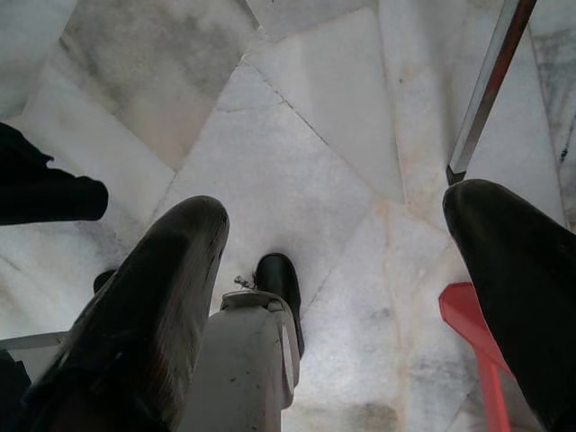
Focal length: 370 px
Prompt: Tell me how far into the scene the surface at (x=312, y=272) sits, measured from the camera.
[a] 306 mm
[b] 2697 mm
[c] 631 mm
[d] 1305 mm
Response: c

Prompt: What's the z-distance of the surface at (x=238, y=22) from the camera?
[a] 234 mm
[b] 381 mm
[c] 621 mm
Response: c

Prompt: Does the surface at (x=454, y=271) lie beyond 250 mm of the camera?
[a] Yes
[b] No
Response: a

Prompt: distance from camera to the surface at (x=463, y=52)?
[a] 604 mm
[b] 408 mm
Response: a

Prompt: Give the depth of the surface at (x=213, y=47) relative to the camera.
[a] 1366 mm
[b] 625 mm
[c] 924 mm
[d] 423 mm
Response: b

Prompt: Find the distance between the surface at (x=424, y=387) and the camera.
[a] 382 mm
[b] 627 mm
Response: b

